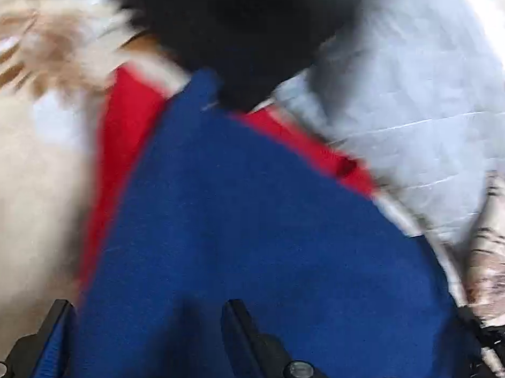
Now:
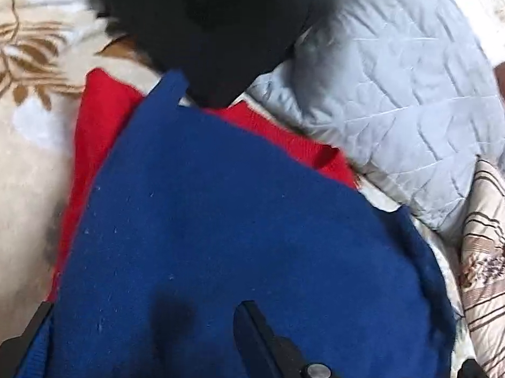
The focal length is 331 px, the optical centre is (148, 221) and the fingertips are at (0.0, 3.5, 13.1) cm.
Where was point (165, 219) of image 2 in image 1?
[192, 224]
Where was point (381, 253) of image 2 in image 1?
[396, 266]
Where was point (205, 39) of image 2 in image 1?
[235, 39]
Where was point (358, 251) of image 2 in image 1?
[375, 263]
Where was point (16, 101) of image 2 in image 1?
[36, 95]
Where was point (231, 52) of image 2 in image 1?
[260, 54]
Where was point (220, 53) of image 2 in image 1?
[249, 55]
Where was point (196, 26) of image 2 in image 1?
[225, 25]
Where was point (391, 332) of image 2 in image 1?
[402, 346]
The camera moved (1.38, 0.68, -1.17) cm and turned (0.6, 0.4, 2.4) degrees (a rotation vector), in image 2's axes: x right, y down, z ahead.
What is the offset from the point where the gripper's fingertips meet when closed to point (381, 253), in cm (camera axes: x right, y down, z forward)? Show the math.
Match in image 1: (396, 266)
Lens distortion: too large to triangulate
Depth ≈ 22.1 cm
Right of the camera ≈ 19.0 cm
Down from the camera ≈ 2.7 cm
Offset = (right, down, depth) - fingertips = (19.0, 2.7, 22.1) - (0.0, 3.5, 13.1) = (19.0, -0.8, 9.0) cm
If I closed now, would that point be between the fingertips? no
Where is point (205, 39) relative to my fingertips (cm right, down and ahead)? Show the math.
Match in image 1: (235, 39)
Lens distortion: too large to triangulate
Depth ≈ 27.1 cm
Right of the camera ≈ 5.3 cm
Down from the camera ≈ -16.9 cm
Offset = (right, down, depth) - fingertips = (5.3, -16.9, 27.1) - (0.0, 3.5, 13.1) = (5.3, -20.4, 14.0) cm
If I closed now, would that point be between the fingertips? no
